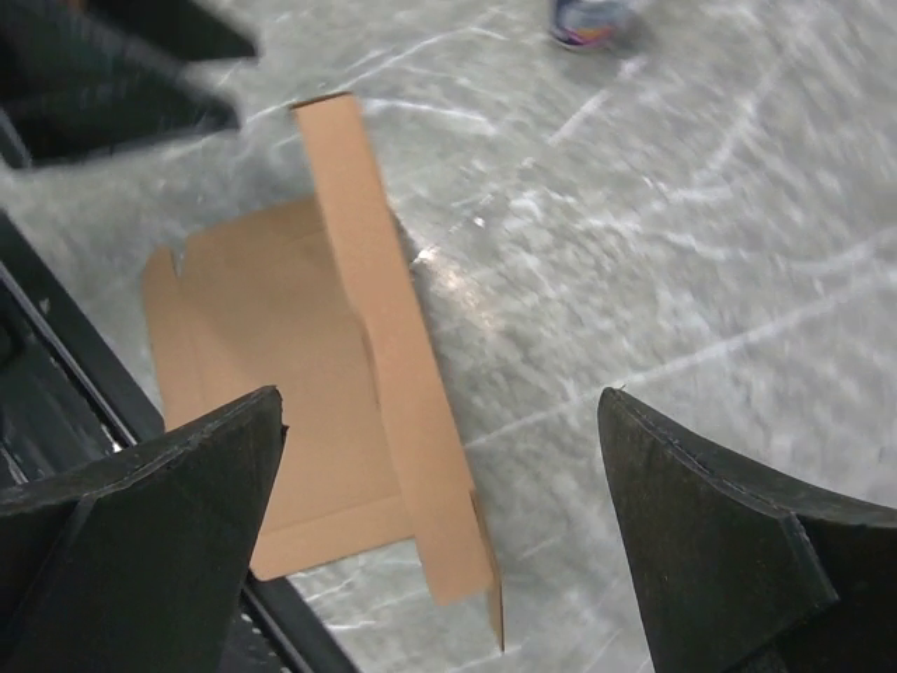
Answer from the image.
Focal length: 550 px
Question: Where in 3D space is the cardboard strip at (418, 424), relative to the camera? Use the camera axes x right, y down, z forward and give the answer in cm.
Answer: (-1.7, 3.8, 22.9)

